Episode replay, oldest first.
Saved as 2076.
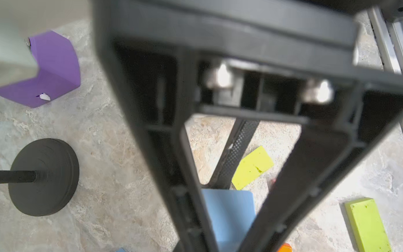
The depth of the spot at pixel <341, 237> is 22 cm.
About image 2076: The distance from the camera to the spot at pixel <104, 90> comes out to 34 cm.
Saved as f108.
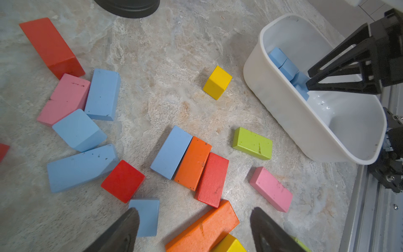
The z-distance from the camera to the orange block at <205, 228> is 16 cm.
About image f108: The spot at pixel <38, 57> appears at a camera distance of 17 cm.
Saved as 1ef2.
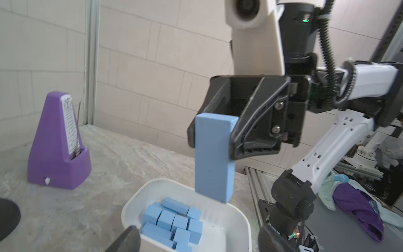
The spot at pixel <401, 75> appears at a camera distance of 33 cm.
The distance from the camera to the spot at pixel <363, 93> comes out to 32 cm.
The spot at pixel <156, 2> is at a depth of 61 cm.
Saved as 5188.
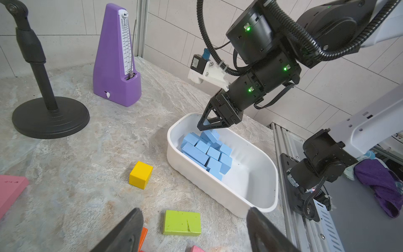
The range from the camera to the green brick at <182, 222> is 22 cm.
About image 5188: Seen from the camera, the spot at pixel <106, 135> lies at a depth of 30 cm.
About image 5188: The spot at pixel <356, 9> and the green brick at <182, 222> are 34 cm apart.
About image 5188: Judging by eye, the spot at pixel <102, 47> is 31 cm from the camera.
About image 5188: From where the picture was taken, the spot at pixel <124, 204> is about 22 cm away.
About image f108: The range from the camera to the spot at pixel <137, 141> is 18 cm.
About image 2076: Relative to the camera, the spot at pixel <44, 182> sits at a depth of 31 cm.
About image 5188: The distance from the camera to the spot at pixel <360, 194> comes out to 45 cm.
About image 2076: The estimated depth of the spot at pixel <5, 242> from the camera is 33 cm.
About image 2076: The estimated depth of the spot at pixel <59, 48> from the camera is 33 cm.
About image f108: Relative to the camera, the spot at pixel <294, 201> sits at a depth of 22 cm.
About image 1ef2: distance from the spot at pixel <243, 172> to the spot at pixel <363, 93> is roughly 48 cm
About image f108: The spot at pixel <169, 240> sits 16 cm from the camera.
